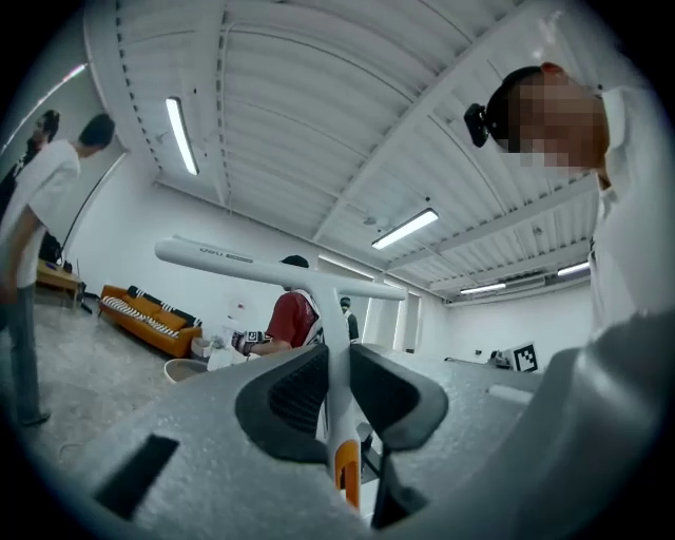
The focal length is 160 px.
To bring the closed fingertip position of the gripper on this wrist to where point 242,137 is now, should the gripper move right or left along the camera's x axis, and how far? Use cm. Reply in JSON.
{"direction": "left", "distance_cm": 117.5}

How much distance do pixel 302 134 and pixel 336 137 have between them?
0.39 metres

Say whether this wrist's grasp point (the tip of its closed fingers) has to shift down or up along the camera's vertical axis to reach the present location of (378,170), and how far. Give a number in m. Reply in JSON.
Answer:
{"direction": "up", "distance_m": 1.161}

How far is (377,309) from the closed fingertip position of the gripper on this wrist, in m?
4.02

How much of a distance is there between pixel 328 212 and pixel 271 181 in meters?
1.03

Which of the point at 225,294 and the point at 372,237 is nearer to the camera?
the point at 225,294

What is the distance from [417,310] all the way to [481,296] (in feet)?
7.00

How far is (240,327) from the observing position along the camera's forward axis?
218.6cm

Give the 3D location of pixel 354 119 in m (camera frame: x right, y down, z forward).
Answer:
(0.173, -1.374, 1.185)

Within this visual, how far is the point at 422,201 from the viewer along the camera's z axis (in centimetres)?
190.2

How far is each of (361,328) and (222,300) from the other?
9.659 feet

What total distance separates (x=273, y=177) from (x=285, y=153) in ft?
1.68

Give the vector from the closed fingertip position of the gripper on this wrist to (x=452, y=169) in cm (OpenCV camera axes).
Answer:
(125.5, -110.0, 123.8)

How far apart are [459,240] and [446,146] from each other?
1629 mm

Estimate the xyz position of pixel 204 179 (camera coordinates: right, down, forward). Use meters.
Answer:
(-2.464, -1.599, 2.248)

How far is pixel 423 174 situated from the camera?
1.54 m

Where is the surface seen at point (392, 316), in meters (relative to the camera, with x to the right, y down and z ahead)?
(1.509, 1.381, 4.033)

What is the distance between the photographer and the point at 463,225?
2031 millimetres

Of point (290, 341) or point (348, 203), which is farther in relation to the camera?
point (348, 203)

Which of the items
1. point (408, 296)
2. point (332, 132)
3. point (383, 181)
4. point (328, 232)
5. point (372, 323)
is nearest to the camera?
point (332, 132)

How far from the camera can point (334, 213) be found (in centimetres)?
230.9

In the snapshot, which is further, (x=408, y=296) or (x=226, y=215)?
(x=408, y=296)

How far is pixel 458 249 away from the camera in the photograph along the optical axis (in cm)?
256.4

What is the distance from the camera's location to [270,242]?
302.0cm

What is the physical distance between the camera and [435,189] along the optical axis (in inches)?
65.63

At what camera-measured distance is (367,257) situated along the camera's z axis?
3.67 metres

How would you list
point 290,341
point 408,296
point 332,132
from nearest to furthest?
point 290,341, point 332,132, point 408,296
